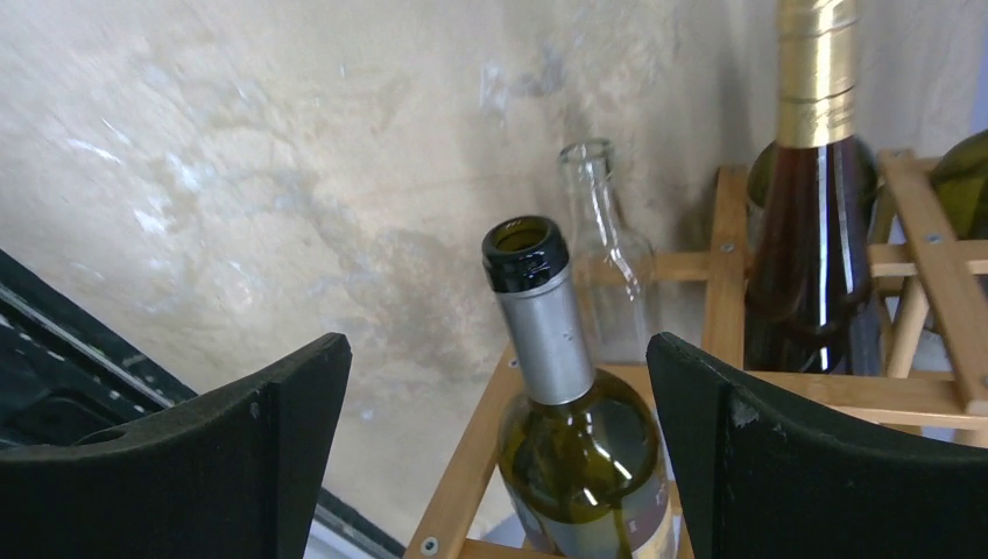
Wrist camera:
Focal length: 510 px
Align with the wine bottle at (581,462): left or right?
right
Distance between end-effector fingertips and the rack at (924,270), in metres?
0.245 metres
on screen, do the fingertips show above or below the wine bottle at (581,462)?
above
